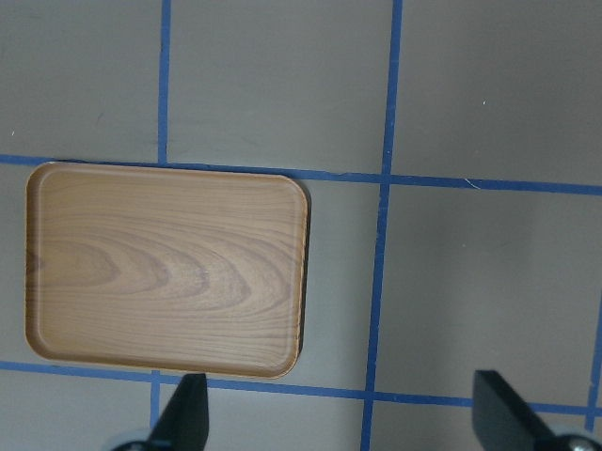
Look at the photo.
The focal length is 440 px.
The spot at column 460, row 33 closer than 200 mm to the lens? Nope.
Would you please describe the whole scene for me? A brown, wood-patterned tray with rounded corners lies empty on a grey surface marked with a grid of blue lines. Two dark gripper fingers reach in from the bottom edge of the picture, and the rest of the surface is clear.
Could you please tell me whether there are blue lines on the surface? Yes, there are.
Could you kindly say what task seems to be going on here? The gripper is held open above a surface with an empty tray, but it isn't clear what task is under way.
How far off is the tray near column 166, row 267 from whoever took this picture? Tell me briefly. In this image, the depth of the tray near column 166, row 267 is roughly 488 mm.
